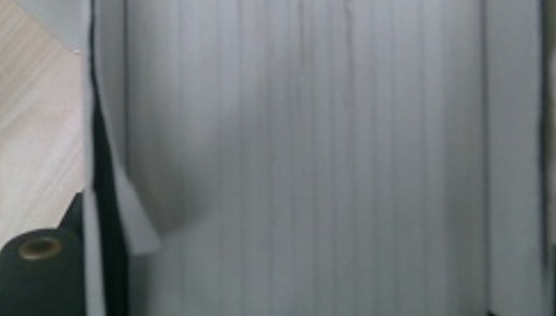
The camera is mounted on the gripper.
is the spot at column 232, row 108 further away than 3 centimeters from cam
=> yep
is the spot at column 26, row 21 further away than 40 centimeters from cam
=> nope
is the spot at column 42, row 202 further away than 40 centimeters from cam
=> nope
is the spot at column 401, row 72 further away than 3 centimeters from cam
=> yep
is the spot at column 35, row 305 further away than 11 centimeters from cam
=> nope
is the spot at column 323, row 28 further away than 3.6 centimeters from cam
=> yep
